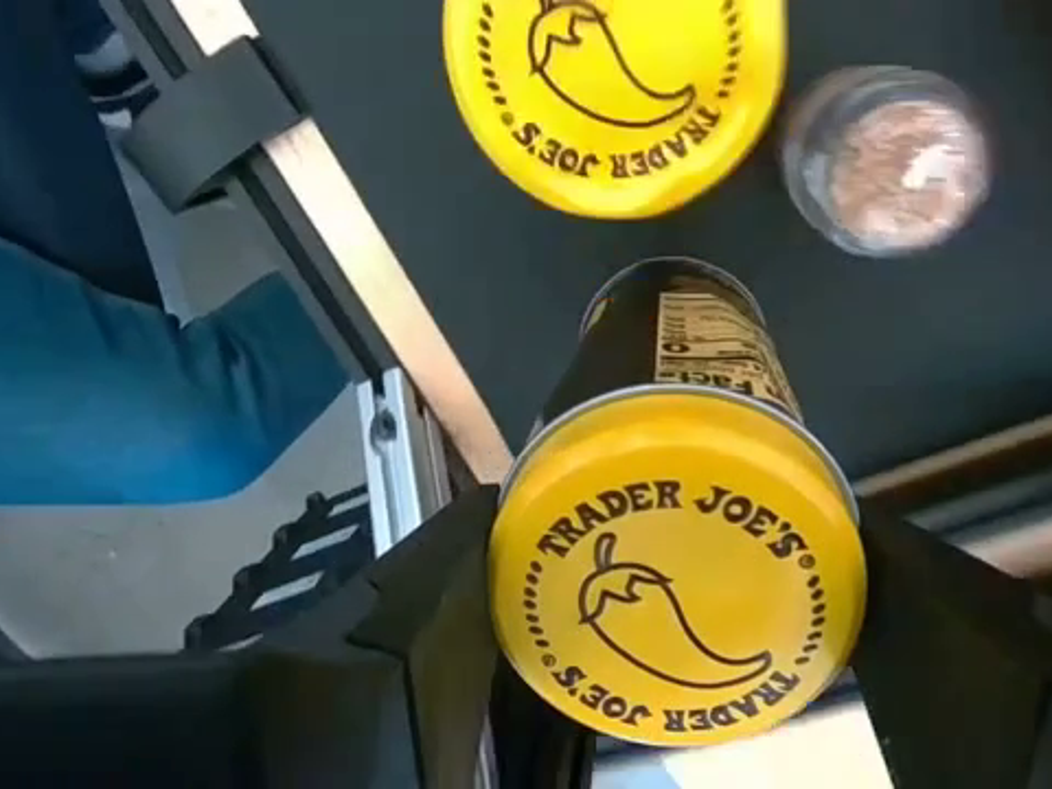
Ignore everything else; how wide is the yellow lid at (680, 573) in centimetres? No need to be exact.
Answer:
4 cm
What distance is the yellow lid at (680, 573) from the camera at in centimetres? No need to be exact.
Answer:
8 cm
